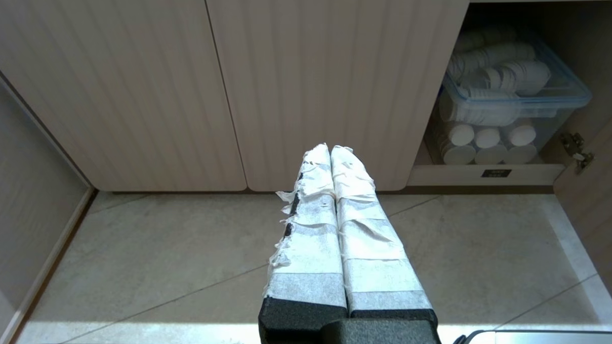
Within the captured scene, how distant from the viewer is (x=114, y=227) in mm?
888

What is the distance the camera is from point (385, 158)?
0.81 meters

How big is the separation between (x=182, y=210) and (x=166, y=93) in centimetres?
38.0

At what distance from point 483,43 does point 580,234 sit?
0.56 m

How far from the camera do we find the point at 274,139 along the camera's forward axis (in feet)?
2.48

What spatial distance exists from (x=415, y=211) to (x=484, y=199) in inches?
8.12

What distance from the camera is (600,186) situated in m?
0.76

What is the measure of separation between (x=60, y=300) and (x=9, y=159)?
1.120ft

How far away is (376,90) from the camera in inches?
25.84

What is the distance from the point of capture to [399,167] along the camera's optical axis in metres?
0.83

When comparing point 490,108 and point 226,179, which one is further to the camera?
point 226,179

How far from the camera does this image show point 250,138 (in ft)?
2.47

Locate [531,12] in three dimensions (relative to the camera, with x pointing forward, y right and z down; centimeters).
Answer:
(97.8, 66.3, -47.0)

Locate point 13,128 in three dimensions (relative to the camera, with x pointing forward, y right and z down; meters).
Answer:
(0.708, -0.637, -0.095)

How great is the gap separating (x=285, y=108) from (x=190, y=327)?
0.52m

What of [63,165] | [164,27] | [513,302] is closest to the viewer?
[164,27]

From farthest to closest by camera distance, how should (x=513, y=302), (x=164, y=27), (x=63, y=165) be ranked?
(x=63, y=165)
(x=513, y=302)
(x=164, y=27)

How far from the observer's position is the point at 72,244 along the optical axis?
0.85 metres

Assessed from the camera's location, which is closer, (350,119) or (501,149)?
(350,119)

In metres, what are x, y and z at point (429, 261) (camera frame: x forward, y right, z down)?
(0.815, 0.305, 0.222)

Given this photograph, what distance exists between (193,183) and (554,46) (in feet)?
3.39

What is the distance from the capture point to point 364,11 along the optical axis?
1.772 feet
